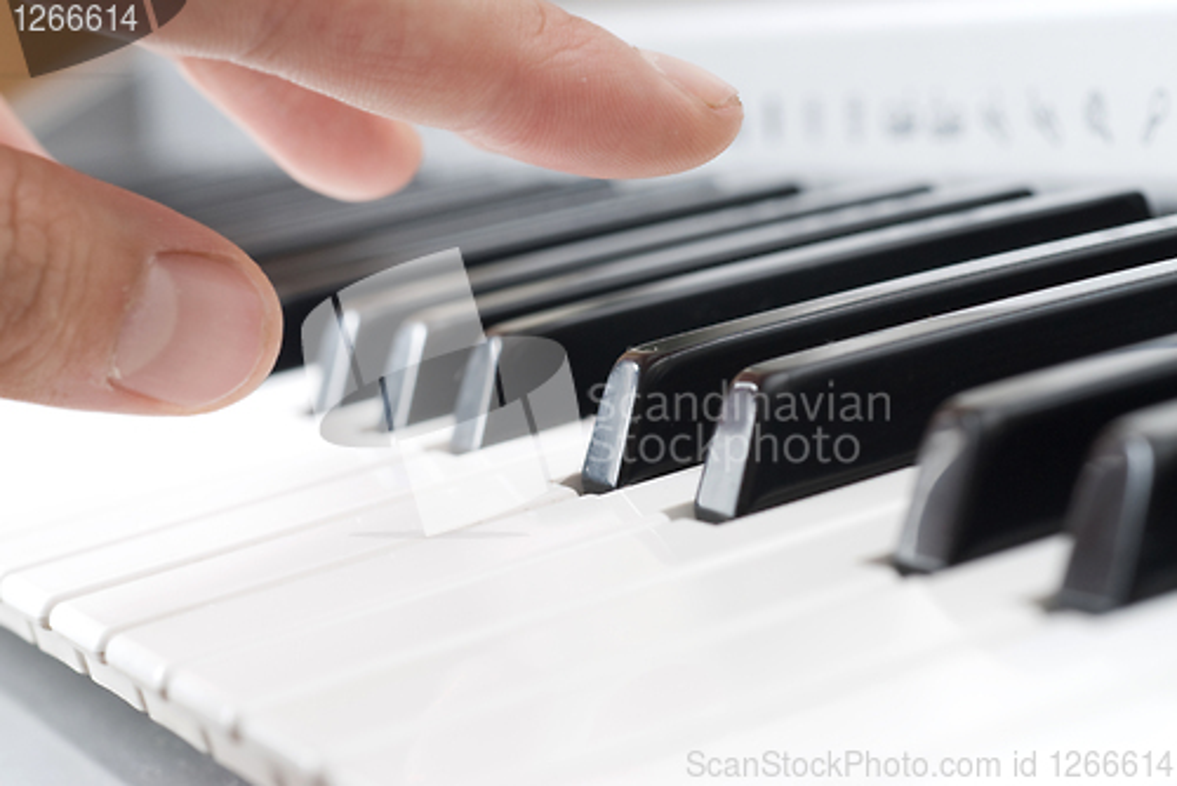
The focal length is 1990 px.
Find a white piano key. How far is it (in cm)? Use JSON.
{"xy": [556, 629], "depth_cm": 11.2}
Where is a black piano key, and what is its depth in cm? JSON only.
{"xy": [803, 276], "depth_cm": 16.2}
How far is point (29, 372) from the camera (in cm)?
12.7
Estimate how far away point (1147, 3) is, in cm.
15.3
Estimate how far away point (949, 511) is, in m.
0.113
